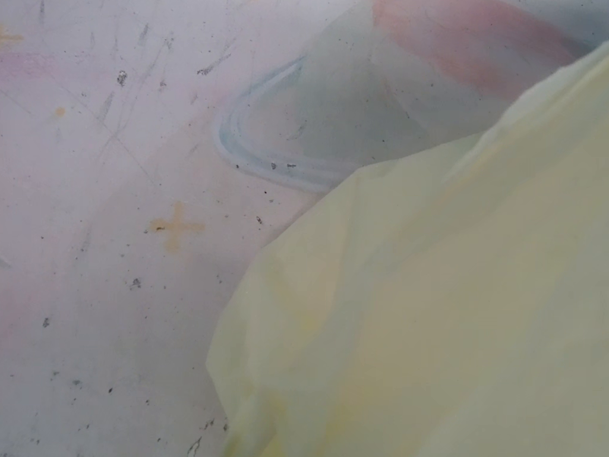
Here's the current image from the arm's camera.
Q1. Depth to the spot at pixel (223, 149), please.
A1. It's about 20.5cm away.

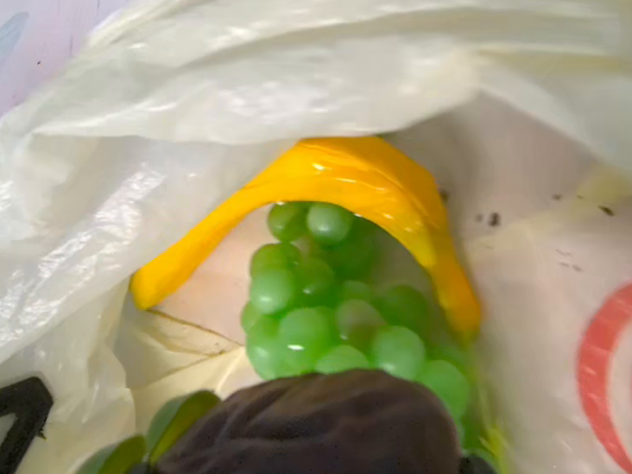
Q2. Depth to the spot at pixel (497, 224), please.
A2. It's about 23.0cm away.

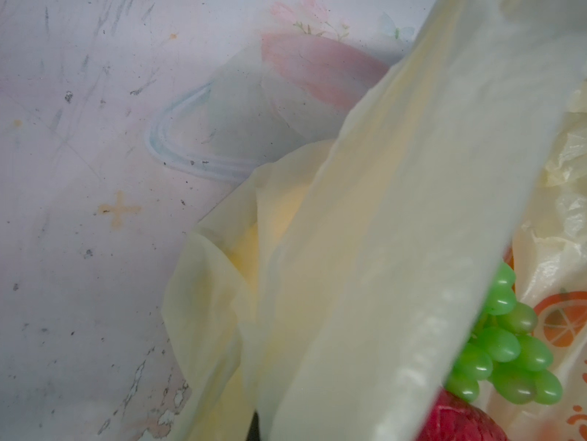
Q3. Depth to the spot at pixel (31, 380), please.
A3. It's about 11.6cm away.

